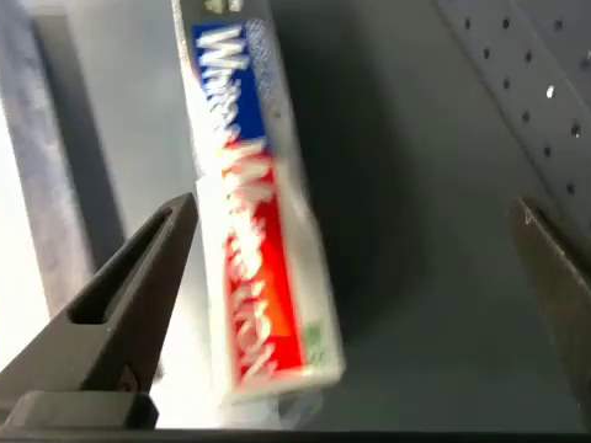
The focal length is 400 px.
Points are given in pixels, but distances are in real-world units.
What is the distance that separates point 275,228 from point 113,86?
0.550 ft

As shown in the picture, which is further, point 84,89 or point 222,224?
point 84,89

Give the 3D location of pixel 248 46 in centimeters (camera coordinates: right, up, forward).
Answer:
(-2.3, 8.6, 20.0)

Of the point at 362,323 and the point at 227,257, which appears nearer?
the point at 227,257

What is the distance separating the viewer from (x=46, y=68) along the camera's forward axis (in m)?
0.26

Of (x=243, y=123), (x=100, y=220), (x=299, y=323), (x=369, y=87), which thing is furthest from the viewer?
(x=369, y=87)

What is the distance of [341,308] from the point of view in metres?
0.20

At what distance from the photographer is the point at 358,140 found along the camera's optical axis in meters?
0.25

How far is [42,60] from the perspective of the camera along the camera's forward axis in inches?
10.22

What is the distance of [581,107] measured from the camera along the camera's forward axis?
0.22 m

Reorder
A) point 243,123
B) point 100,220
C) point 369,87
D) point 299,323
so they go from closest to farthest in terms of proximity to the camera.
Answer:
point 299,323
point 243,123
point 100,220
point 369,87

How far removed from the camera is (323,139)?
0.25 m

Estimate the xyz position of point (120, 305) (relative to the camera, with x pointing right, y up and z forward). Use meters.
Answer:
(-0.036, -0.018, 0.087)

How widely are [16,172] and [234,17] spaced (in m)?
0.12

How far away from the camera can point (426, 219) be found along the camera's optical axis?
0.22 m

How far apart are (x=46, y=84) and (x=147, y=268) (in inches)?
8.16

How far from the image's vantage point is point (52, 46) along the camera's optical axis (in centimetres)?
26.6

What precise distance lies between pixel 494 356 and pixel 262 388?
0.13m

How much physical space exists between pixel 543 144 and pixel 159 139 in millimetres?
232

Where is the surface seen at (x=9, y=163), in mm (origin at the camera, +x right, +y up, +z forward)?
(-114, 23, 169)

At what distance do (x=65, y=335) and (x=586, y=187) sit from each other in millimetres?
255

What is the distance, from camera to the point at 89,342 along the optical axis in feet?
0.26
